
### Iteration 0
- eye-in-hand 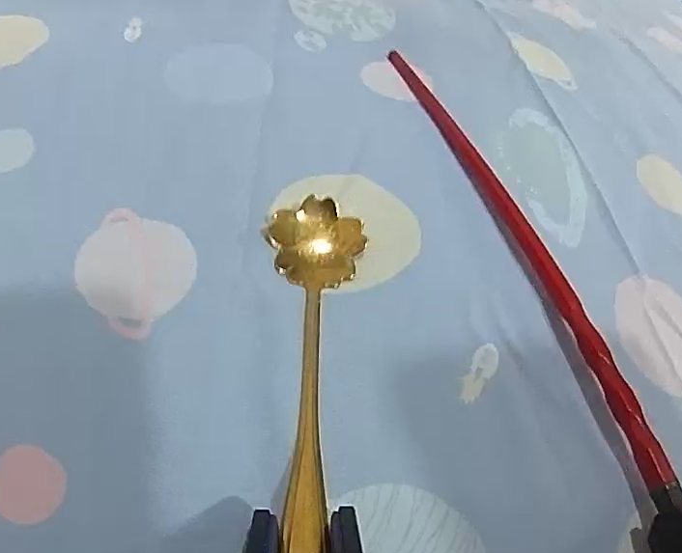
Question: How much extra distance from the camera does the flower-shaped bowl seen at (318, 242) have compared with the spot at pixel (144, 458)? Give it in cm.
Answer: Around 4.3 centimeters

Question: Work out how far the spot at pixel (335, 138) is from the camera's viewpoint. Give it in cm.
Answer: Around 20.8 centimeters

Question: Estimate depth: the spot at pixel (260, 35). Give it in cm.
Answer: Around 24.1 centimeters


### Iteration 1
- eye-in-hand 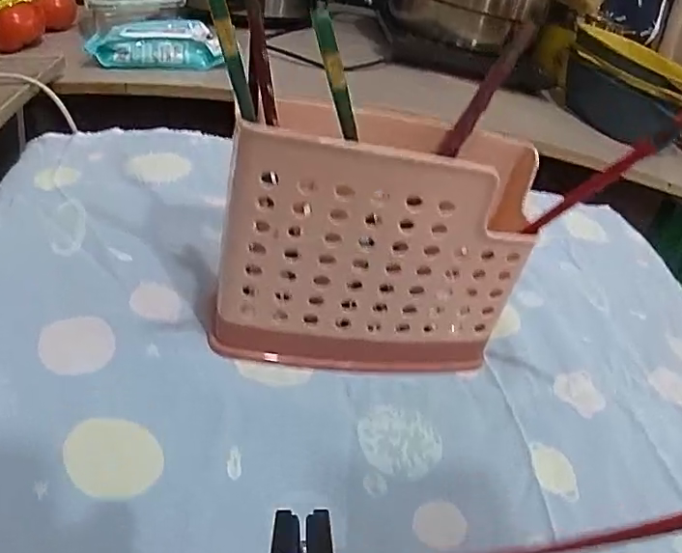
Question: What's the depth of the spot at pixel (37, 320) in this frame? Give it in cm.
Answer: Around 34.5 centimeters

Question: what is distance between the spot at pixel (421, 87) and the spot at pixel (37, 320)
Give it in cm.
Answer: Around 65.2 centimeters

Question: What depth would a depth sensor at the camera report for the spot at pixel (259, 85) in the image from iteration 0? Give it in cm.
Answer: Around 21.9 centimeters

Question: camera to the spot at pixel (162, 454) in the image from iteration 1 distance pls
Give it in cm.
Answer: Around 29.2 centimeters

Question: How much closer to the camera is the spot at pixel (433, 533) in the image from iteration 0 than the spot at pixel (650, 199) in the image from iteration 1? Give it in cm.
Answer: 80.3 centimeters

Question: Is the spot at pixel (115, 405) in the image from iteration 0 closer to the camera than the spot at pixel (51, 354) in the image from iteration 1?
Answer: Yes

